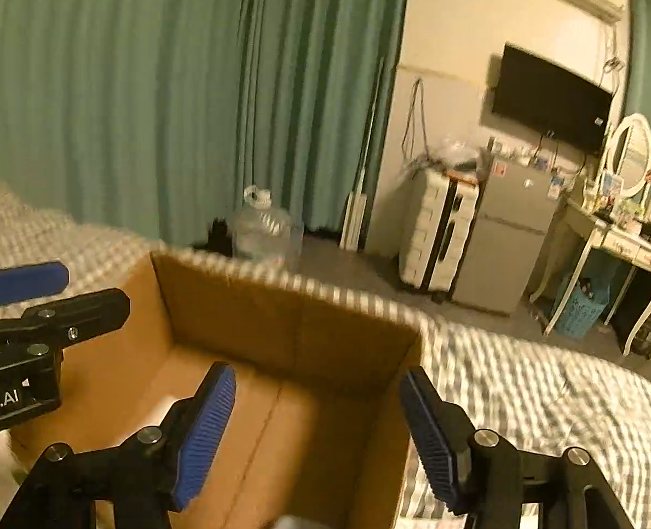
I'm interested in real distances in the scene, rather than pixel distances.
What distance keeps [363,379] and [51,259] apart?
1.437ft

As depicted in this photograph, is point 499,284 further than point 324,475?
Yes

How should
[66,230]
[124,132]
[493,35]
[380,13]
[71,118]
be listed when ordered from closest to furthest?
[66,230]
[71,118]
[124,132]
[493,35]
[380,13]

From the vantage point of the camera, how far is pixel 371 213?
2.048 metres

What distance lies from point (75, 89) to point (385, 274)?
5.727 ft

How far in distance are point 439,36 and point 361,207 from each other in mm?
1149

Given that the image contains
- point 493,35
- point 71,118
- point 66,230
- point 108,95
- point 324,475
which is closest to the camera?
point 324,475

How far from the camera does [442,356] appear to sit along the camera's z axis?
34.1 centimetres

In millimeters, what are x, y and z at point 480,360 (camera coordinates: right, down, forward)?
(181, 109, 352)

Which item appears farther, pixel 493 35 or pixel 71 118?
pixel 493 35

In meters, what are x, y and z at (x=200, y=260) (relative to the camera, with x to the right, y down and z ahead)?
(-0.092, -0.004, 0.237)

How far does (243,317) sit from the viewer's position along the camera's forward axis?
0.256m

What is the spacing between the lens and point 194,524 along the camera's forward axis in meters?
0.176

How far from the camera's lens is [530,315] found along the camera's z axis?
5.540 feet

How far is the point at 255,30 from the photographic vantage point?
164.1cm

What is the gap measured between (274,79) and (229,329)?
77.32 inches

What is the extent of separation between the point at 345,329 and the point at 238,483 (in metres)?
0.144

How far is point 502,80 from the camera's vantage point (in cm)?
142.3

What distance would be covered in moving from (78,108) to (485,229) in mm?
1762

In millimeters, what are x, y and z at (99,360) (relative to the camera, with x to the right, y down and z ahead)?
(-162, 67, 197)

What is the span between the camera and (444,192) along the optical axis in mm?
1441

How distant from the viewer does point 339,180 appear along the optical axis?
2046mm

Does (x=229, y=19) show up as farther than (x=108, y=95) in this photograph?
Yes
